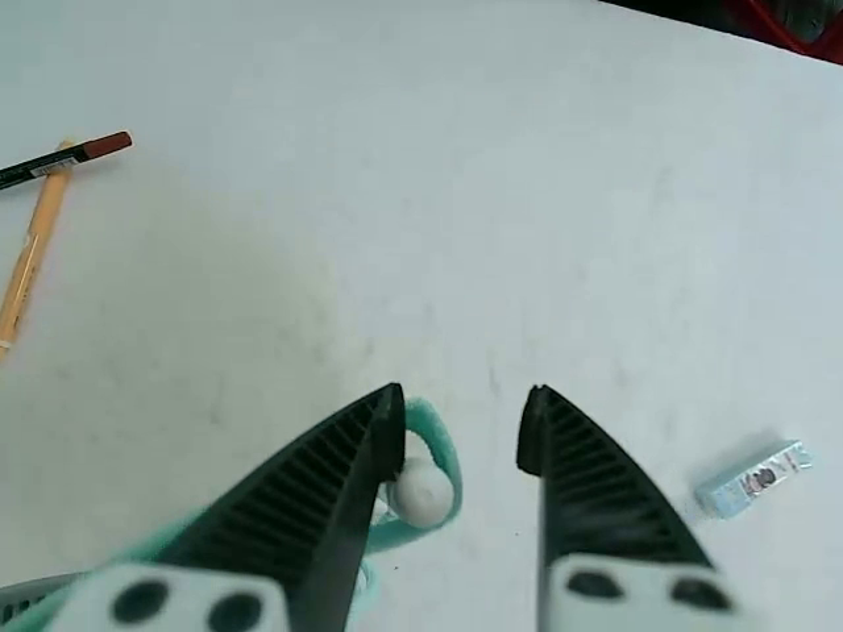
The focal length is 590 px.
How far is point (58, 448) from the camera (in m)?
0.322
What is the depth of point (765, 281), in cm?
35.9
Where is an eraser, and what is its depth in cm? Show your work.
Pixel: (751, 478)
Edges: (701, 507), (807, 451)
Size in pixels = √((807 - 701)² + (507 - 451)²) = 120 px
Actual size ≈ 6.9 cm
Depth = focal length × actual size / size in pixels = 590 × 6.9 / 120 = 33.9 cm
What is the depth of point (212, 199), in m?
0.360
